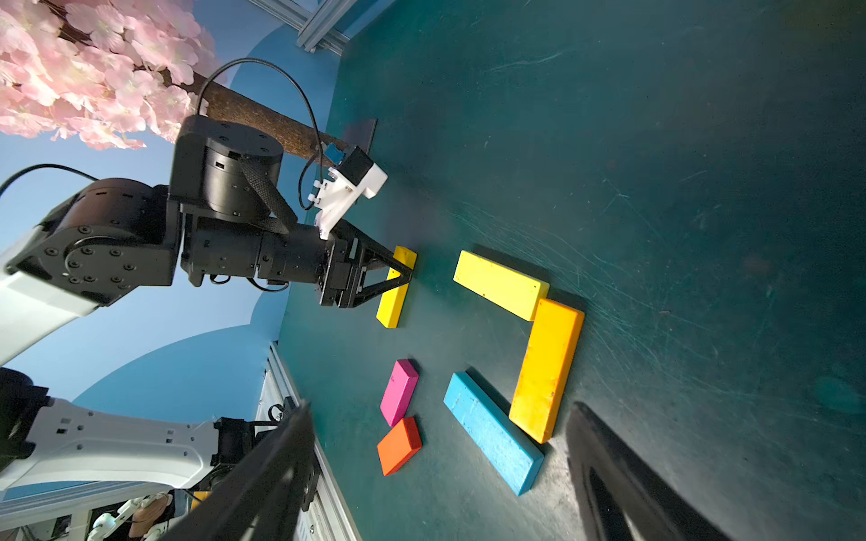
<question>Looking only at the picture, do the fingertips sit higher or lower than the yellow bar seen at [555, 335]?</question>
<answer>lower</answer>
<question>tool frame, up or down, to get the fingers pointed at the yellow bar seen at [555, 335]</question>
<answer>down</answer>
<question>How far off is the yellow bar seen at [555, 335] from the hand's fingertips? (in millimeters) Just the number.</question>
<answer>142</answer>
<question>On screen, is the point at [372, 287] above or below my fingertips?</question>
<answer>above</answer>
